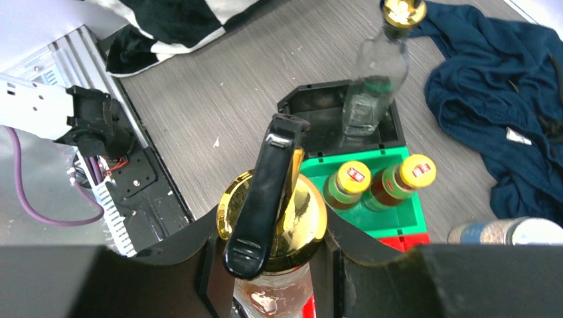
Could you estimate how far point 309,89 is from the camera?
44.8 centimetres

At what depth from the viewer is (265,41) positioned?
571 mm

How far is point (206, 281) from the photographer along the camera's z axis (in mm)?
74

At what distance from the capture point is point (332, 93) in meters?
0.466

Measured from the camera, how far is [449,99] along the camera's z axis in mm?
440

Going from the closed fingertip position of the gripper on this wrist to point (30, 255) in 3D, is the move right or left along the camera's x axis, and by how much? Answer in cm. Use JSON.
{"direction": "left", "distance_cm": 2.6}

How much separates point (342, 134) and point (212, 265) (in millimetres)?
450

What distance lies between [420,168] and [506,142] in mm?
260

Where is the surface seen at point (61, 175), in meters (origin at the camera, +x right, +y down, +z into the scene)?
(-0.411, 0.024, 0.540)

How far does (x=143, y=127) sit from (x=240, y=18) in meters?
0.283

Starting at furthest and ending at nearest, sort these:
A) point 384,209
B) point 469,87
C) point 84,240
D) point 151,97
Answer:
point 151,97, point 84,240, point 469,87, point 384,209

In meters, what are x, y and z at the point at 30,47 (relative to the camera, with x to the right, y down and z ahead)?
(-0.526, -0.246, 0.605)

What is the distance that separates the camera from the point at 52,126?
0.373m

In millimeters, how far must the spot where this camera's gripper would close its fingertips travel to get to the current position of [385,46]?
230

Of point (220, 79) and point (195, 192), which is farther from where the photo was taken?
point (220, 79)

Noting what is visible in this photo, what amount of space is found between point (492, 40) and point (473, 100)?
10.9 centimetres

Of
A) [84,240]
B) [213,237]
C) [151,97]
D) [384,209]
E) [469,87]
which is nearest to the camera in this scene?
[213,237]

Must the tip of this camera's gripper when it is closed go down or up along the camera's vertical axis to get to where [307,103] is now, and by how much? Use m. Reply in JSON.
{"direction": "up", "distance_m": 0.120}

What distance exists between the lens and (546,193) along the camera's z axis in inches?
15.55

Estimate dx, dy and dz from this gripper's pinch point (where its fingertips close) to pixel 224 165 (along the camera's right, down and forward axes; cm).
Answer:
(-9.2, -1.3, 36.3)

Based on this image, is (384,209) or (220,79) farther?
(220,79)

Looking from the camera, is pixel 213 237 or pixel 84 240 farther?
pixel 84 240

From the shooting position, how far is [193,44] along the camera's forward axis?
21.30 inches

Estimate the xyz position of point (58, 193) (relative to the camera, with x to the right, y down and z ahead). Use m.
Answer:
(-0.409, 0.057, 0.531)

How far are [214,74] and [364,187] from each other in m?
0.398

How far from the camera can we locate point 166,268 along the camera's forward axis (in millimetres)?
49

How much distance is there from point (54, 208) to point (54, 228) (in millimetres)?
37
